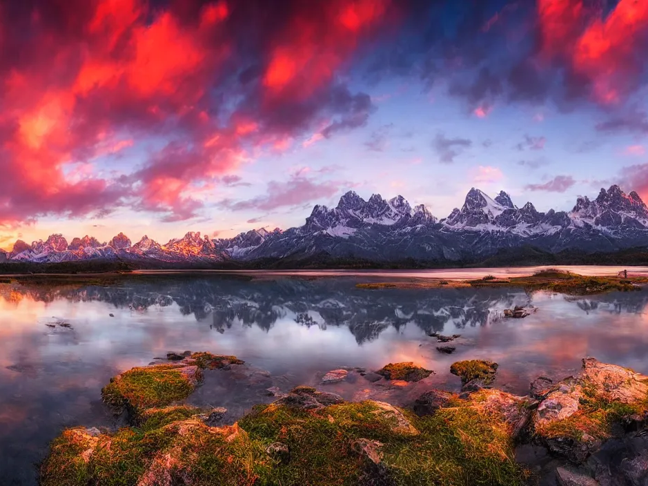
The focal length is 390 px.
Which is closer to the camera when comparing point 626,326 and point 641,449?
point 641,449

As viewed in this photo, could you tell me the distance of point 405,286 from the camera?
265 feet

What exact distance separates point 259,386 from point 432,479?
10.6 m

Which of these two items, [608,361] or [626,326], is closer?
[608,361]

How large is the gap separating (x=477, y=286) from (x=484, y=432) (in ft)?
247

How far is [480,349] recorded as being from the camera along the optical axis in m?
26.3

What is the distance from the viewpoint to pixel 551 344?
27.9 metres

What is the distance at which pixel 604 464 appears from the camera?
11.0 m

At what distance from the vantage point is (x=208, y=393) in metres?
17.3

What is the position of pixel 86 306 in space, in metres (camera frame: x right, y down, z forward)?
(-31.12, 8.28, 47.81)

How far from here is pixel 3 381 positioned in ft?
58.6

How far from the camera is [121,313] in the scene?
41.9 metres

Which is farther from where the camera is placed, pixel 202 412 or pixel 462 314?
pixel 462 314

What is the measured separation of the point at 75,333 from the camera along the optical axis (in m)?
29.6

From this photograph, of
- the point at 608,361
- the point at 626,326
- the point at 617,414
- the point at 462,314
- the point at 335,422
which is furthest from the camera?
the point at 462,314

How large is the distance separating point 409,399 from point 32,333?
99.6 ft

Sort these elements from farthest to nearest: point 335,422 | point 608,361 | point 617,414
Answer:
point 608,361 > point 617,414 > point 335,422

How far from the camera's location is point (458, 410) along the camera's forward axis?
12.6 meters

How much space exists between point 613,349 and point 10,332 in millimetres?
44467

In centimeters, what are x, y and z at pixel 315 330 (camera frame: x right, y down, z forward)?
(-95, 740, 3256)

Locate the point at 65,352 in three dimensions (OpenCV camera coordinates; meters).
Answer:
(-16.79, 7.10, 23.63)

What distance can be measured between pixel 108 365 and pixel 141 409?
8.85 m

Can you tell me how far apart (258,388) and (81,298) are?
52.6 m
